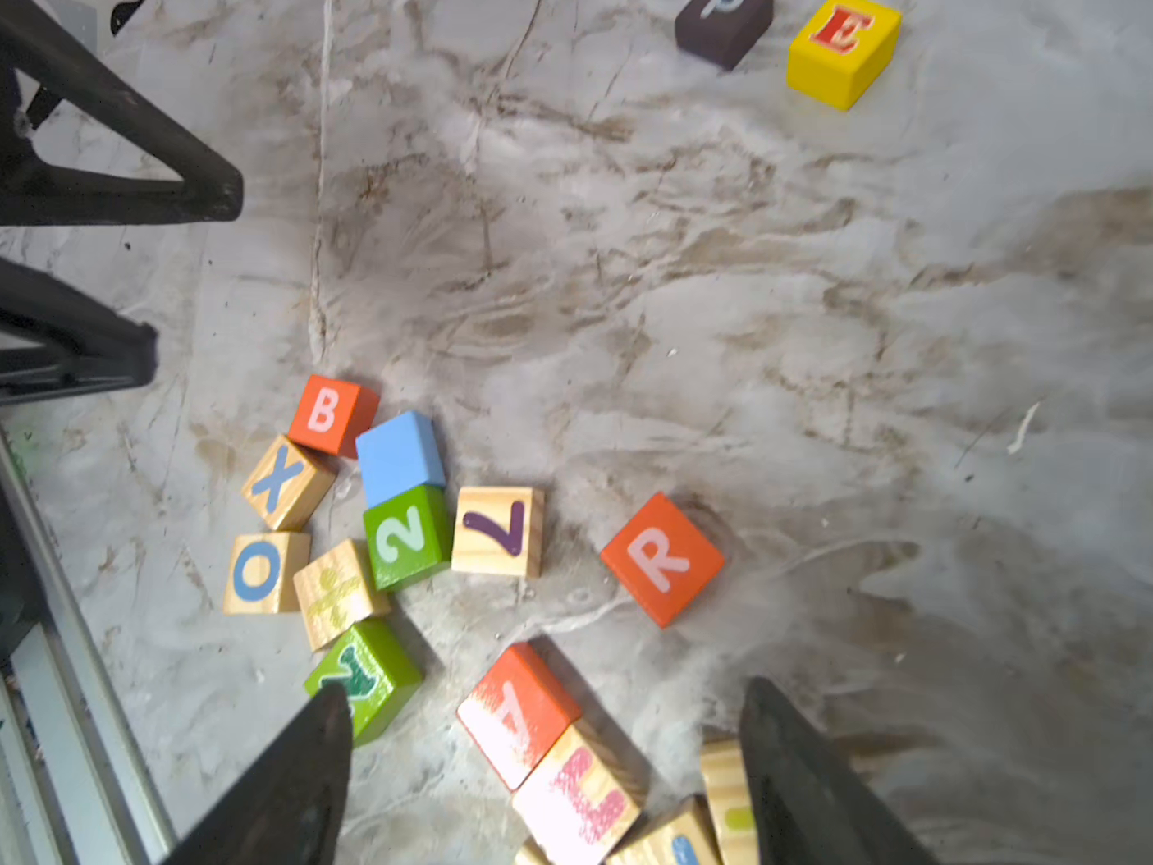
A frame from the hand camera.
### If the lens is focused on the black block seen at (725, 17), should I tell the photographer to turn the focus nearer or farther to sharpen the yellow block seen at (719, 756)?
Nearer.

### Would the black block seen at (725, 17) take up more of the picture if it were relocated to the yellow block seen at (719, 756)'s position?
Yes.

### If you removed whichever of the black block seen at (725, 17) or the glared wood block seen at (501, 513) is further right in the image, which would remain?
The glared wood block.

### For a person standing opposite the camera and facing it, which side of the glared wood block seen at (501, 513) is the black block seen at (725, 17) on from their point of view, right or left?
Left.

